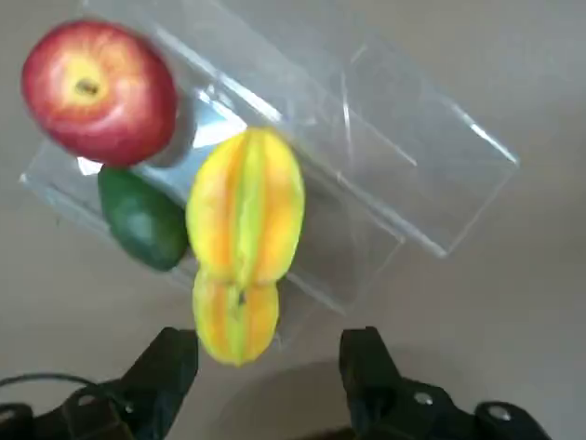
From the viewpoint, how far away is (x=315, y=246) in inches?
14.77

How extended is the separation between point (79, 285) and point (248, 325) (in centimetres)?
19.5

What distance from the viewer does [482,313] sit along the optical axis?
0.41 m

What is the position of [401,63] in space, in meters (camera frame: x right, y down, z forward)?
(0.106, -0.153, 0.350)

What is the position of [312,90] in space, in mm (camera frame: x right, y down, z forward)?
(19, -125, 348)

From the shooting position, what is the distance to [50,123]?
185 mm

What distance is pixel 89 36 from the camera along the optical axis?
7.13 inches

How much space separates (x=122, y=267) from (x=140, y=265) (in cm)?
1.8

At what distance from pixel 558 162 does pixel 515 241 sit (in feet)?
0.31

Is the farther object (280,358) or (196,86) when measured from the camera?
(280,358)

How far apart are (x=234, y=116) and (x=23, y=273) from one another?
260mm

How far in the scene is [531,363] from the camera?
424 mm

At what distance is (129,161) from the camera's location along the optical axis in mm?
206

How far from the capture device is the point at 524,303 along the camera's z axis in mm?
409

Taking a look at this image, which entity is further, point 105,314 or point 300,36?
point 105,314

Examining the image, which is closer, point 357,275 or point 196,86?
point 196,86

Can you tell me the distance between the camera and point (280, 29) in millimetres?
335

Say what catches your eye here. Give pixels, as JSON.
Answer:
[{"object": "clear display platform", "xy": [404, 154]}]
